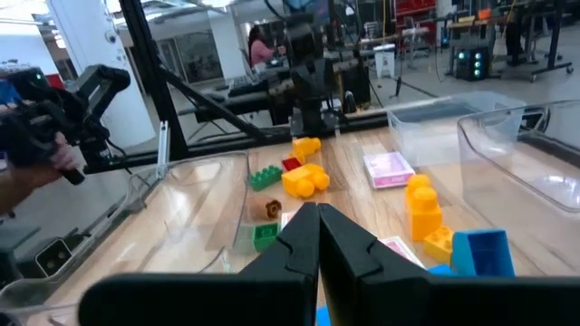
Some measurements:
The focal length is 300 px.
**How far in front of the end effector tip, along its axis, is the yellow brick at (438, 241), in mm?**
Roughly 166mm ahead of the tips.

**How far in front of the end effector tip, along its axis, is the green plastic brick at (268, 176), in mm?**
Roughly 413mm ahead of the tips.

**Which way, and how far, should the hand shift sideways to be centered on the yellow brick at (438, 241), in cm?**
Roughly 14.5cm right.

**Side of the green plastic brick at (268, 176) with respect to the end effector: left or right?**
Going by the photo, left.

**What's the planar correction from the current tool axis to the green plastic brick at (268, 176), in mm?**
You'd move 52mm left and 158mm down.

